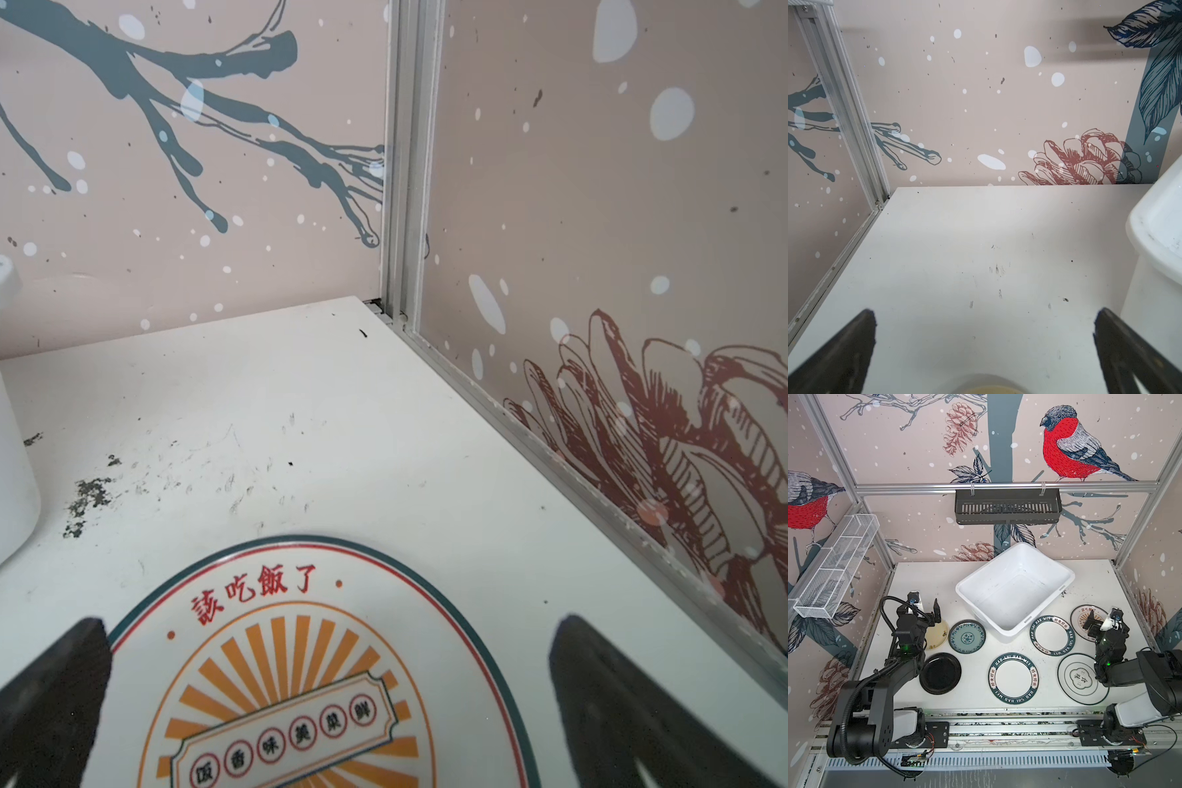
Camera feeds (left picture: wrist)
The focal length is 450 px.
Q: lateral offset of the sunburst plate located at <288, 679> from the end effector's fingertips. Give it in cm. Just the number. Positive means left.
+1.7
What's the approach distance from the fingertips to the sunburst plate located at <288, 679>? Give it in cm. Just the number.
6.1
